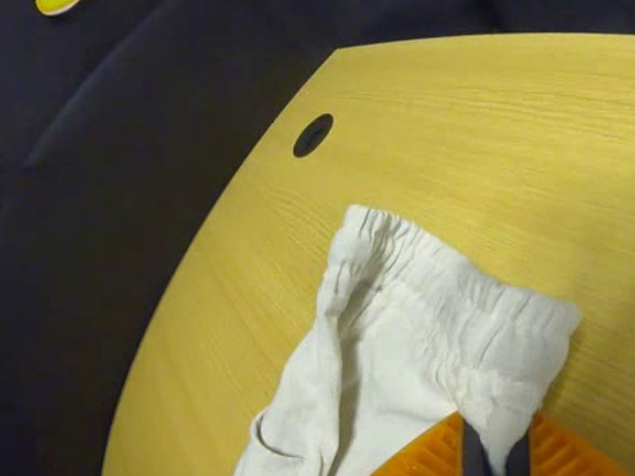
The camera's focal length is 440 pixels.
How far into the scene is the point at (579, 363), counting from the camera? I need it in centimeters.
The point at (579, 363) sits about 12.9 centimeters away.
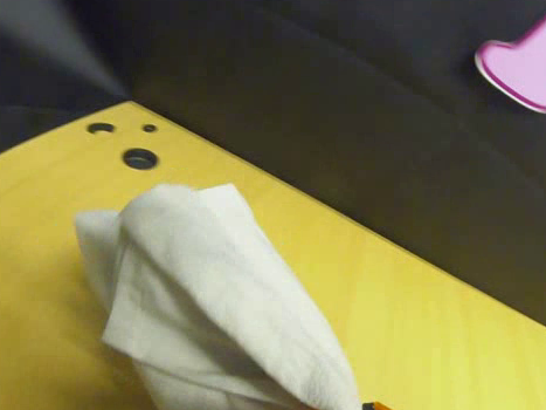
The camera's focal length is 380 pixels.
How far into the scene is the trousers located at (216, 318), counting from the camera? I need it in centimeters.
The trousers located at (216, 318) sits about 12.2 centimeters away.
